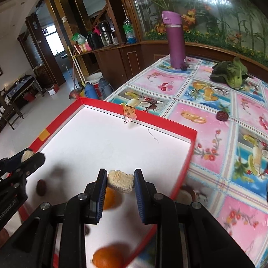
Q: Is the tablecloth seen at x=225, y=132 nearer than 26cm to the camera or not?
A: Yep.
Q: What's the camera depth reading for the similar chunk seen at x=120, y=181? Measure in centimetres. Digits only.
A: 10.4
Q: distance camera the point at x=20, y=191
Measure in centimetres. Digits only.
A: 6.9
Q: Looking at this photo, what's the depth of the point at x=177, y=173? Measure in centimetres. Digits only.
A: 15.9
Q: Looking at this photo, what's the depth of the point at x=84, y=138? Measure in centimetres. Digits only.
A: 22.0
